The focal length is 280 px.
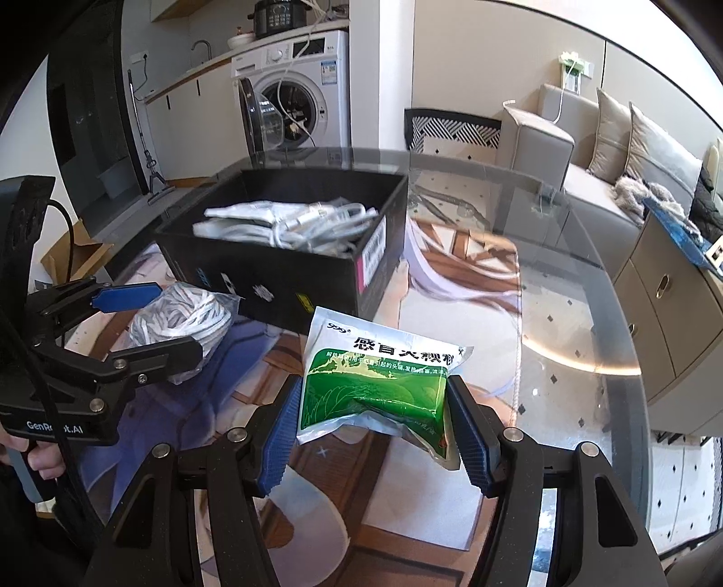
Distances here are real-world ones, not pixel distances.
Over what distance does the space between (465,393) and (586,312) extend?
19.7cm

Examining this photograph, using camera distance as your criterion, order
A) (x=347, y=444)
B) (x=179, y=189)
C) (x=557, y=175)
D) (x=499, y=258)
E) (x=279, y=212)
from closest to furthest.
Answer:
(x=347, y=444)
(x=279, y=212)
(x=499, y=258)
(x=557, y=175)
(x=179, y=189)

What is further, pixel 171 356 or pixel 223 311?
pixel 223 311

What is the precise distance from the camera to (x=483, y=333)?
0.619 ft

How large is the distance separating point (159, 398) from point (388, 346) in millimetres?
171

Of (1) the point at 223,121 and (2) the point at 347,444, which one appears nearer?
(2) the point at 347,444

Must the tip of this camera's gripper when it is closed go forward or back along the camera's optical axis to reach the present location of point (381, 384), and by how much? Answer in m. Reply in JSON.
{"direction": "back", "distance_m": 0.020}

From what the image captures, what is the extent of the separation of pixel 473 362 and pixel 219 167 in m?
1.948

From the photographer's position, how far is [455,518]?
109 mm

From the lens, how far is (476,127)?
3.956ft

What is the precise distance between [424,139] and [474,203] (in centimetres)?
132.8

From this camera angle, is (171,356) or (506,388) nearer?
(171,356)

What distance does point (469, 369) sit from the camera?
0.556ft

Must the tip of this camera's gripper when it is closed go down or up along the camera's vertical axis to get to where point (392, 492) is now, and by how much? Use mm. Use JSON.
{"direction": "down", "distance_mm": 57}

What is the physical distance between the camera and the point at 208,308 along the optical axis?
13.3 centimetres

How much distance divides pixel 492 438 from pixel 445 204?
343mm

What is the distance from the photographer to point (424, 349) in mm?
128

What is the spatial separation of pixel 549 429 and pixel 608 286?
0.680 ft

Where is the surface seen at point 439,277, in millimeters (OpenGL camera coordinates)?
(54, 30, -228)

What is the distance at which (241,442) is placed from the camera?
0.069m

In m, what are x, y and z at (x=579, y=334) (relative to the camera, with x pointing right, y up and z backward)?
(0.172, -0.019, -0.187)

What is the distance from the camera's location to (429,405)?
103 mm

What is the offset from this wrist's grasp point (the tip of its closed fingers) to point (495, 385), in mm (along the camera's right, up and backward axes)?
(76, -10, -32)

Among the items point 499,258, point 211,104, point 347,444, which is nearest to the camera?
point 347,444

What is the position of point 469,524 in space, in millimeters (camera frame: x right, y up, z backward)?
(49, -110, -106)

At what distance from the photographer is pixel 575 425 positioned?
138 millimetres

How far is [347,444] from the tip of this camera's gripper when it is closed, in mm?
41
